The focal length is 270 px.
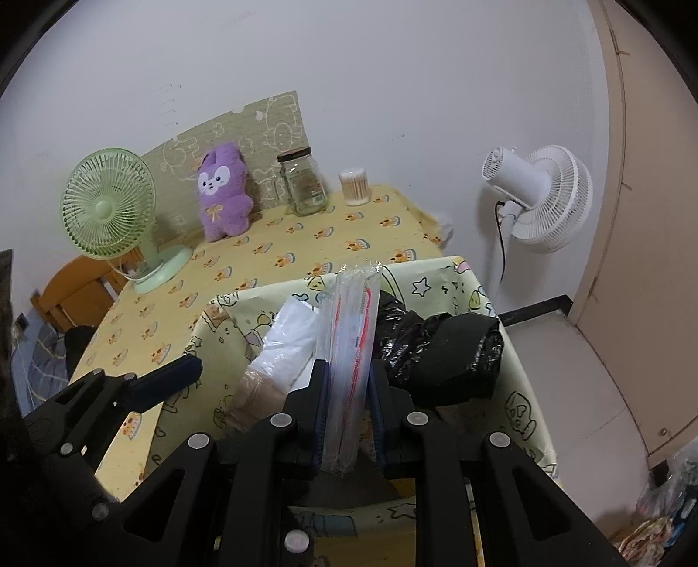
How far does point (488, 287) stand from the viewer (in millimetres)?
895

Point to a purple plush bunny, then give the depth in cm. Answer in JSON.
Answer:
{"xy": [223, 192], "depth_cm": 50.7}

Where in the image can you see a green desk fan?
(114, 205)

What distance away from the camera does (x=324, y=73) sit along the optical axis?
444mm

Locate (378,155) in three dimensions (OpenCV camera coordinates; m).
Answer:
(0.076, -0.352, 0.587)

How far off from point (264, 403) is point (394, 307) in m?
0.10

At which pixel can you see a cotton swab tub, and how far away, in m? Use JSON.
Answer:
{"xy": [356, 186], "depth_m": 0.514}

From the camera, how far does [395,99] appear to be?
49.5 cm

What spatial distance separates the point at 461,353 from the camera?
0.11 metres

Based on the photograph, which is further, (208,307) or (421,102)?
(421,102)

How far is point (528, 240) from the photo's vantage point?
51.4cm

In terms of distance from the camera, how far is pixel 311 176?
501 mm

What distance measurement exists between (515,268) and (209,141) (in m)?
1.07

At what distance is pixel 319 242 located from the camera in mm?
440

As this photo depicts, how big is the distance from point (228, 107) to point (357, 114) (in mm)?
306

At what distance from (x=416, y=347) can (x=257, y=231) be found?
0.50m

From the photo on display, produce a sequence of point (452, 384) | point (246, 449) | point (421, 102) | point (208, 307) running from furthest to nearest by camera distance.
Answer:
point (421, 102) → point (208, 307) → point (452, 384) → point (246, 449)

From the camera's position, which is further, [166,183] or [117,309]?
[166,183]

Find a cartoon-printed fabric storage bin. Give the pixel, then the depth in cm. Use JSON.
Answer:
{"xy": [463, 279], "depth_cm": 16.5}

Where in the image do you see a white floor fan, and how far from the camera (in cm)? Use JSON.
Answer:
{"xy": [545, 196], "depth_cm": 45.4}

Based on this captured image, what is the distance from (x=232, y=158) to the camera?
50.4 cm

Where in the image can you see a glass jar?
[306,181]

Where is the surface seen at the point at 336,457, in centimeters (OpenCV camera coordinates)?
(-0.5, 7.4, 11.1)
